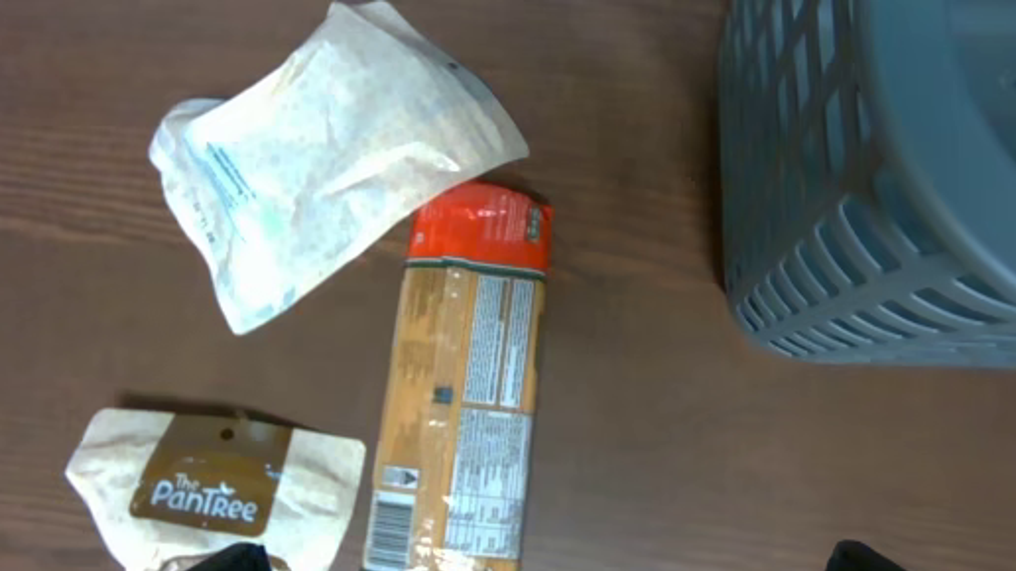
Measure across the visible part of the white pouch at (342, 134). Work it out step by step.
Actual size ≈ 19.9 cm
Edge pixels: (187, 234), (456, 62)
Apparent size = √((456 − 187)² + (234 − 62)²) = 319 px
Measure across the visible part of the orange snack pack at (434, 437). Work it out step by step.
Actual size ≈ 8.4 cm
Edge pixels: (381, 431), (528, 449)
Apparent size = √((528 − 381)² + (449 − 431)²) = 148 px
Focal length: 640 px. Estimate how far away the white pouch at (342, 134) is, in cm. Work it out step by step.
Distance = focal length × actual size / apparent size = 640 × 19.9 / 319 = 39.9 cm
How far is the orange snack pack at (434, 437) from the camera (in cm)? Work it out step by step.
Distance = focal length × actual size / apparent size = 640 × 8.4 / 148 = 36.3 cm
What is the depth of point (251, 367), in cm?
39.5
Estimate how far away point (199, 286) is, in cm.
40.4
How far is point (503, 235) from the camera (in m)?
0.373
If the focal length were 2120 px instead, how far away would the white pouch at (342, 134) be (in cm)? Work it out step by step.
Distance = focal length × actual size / apparent size = 2120 × 19.9 / 319 = 132.3 cm
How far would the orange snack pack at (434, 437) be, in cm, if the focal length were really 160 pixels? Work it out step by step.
Distance = focal length × actual size / apparent size = 160 × 8.4 / 148 = 9.1 cm
